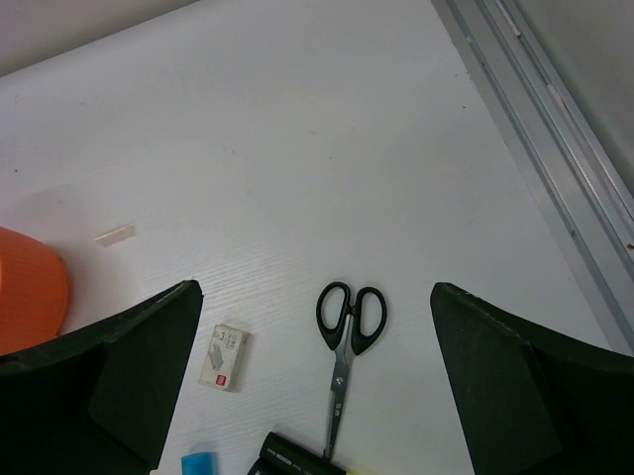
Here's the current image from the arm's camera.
what depth is the black-handled scissors at Roughly 0.352 metres.
I'd like to know the width of the small white box. Best guess: 0.031 metres.
Distance, the black-handled scissors at (344, 338) to the small white box at (223, 356)? It's about 0.111 metres.
How far is the small white box from where the picture was taken? Looks like 0.356 metres.
please estimate depth for the round orange organiser Approximately 0.356 metres.
Measure the small white box for me, longest side. Looks like 0.054 metres.
